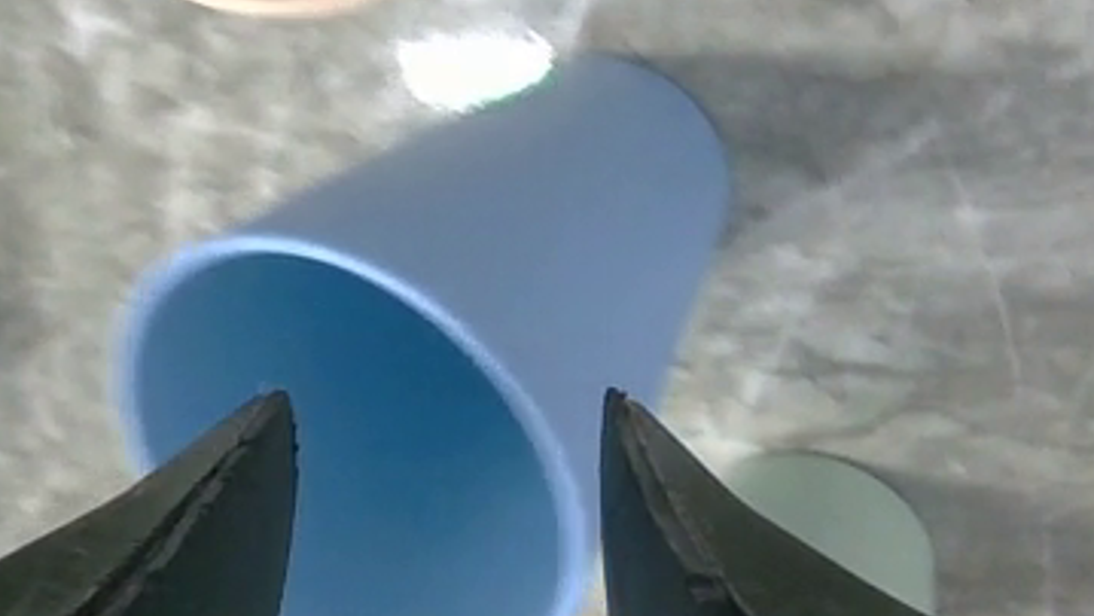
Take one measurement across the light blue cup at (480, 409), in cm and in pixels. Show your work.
Real size ≈ 7.8 cm
Opposite edges: (362, 166), (577, 607)
Apparent size = √((577 - 362)² + (607 - 166)²) = 491 px
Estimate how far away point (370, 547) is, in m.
0.231
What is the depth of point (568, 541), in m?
0.177
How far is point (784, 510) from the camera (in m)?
0.282
